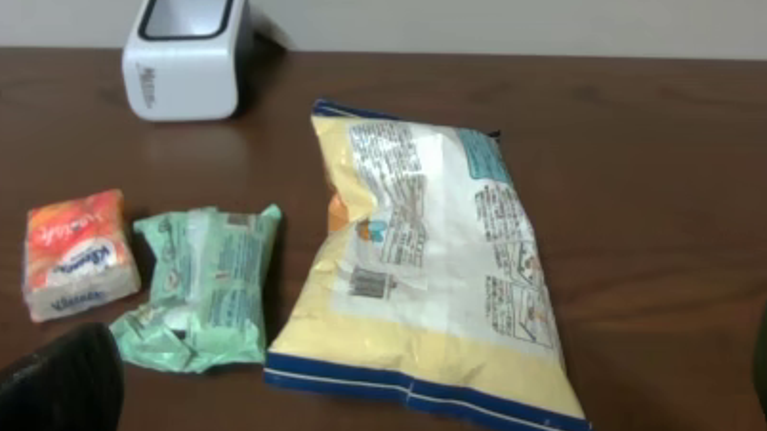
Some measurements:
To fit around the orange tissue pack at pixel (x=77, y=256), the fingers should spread 53 millimeters.
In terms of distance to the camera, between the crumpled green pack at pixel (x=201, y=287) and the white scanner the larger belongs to the white scanner.
